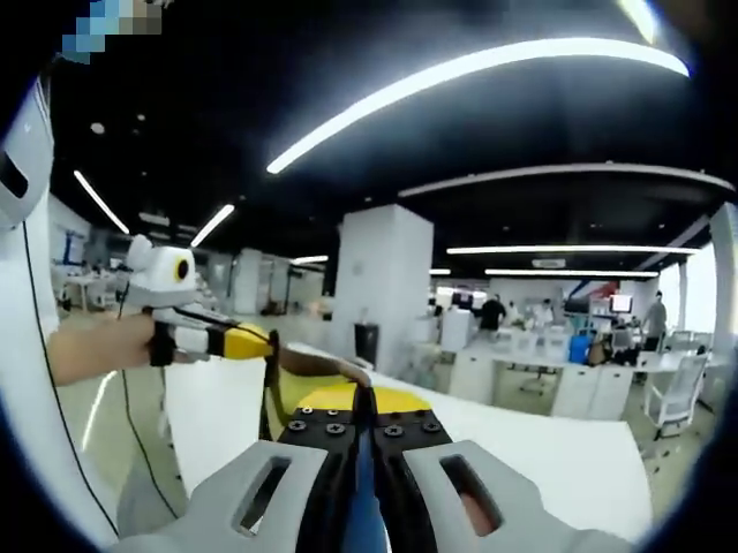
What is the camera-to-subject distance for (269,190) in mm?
3551

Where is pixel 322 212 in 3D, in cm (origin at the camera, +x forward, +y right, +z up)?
(427.2, -77.1, 117.6)

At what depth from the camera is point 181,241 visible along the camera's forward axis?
552.0 centimetres

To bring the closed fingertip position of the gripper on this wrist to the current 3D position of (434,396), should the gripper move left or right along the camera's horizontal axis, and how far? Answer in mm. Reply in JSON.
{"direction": "right", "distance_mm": 342}

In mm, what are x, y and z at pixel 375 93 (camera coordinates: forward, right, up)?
(1324, 70, 1253)

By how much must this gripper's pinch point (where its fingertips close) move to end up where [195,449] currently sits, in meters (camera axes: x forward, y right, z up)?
(0.293, -0.476, -0.418)

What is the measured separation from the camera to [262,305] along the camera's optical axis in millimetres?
6363

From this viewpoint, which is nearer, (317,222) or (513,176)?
(513,176)

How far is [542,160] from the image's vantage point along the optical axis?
1.95 meters

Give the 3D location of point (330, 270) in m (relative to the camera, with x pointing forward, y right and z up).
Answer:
(3.985, -0.567, 0.122)

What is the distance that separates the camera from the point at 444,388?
2884 millimetres

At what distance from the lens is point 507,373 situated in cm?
362.7

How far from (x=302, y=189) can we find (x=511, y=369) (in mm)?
4888

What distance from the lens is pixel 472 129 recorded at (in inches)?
73.67

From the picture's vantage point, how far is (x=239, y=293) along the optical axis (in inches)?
242.76

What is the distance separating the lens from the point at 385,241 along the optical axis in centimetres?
330.9

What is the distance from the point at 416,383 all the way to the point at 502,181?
2.66m

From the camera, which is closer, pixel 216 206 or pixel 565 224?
pixel 565 224

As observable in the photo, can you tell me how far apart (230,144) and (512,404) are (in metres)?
4.76

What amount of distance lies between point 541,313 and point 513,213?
294.7cm

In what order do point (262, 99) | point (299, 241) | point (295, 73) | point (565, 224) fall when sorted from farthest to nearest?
1. point (299, 241)
2. point (565, 224)
3. point (262, 99)
4. point (295, 73)

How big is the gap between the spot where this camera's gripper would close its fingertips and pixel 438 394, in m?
1.22

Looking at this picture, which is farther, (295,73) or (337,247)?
(337,247)

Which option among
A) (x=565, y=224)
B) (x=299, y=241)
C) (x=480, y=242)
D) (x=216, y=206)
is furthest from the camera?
(x=299, y=241)

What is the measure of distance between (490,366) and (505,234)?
295.0 cm

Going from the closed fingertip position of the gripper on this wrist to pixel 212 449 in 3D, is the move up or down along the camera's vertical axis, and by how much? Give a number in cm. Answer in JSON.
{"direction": "down", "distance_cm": 42.5}

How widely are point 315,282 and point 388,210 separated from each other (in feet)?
11.41
